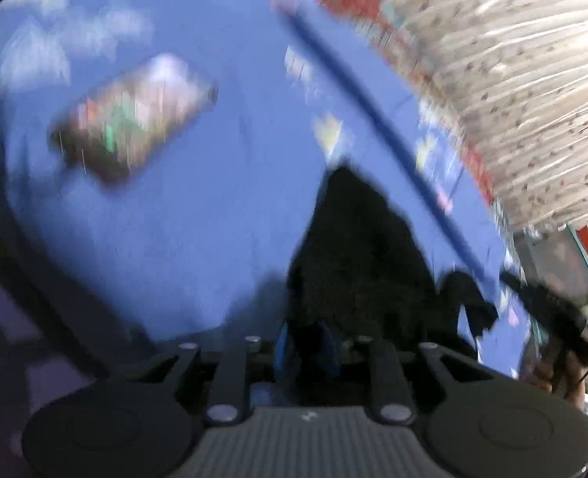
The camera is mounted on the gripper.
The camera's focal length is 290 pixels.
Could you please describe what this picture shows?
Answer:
A dark gripper reaches towards a crumpled black cloth on a blue patterned sheet, with a blurry rectangular object off to the left and pale, rippled material in the background.
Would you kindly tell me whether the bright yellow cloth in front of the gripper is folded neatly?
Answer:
The cloth in front of the gripper is actually black, not yellow, and it looks crumpled.
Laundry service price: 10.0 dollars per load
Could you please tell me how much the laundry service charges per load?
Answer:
The laundry service charges 10.0 dollars per load.
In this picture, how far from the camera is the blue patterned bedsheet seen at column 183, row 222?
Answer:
It's about 7.5 in away.
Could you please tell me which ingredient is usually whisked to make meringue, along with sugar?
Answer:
Egg whites.
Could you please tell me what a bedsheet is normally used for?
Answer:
It is normally used to cover a mattress so that people can sleep on it comfortably.
